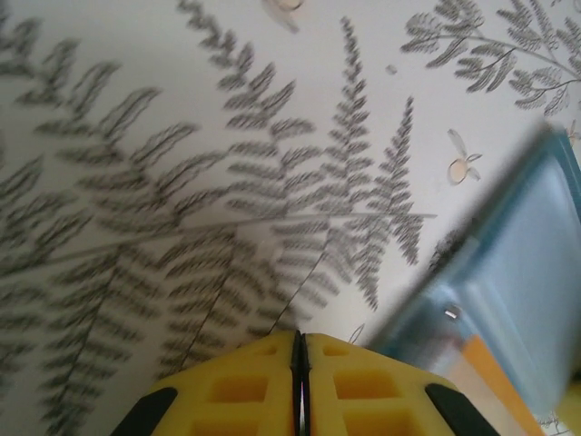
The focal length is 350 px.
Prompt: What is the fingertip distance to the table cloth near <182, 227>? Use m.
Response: The table cloth near <182, 227> is 0.045 meters away.

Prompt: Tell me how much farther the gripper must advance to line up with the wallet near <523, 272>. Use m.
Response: 0.040 meters ahead.

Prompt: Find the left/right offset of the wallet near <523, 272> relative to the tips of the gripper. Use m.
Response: It comes to 0.084 meters right.

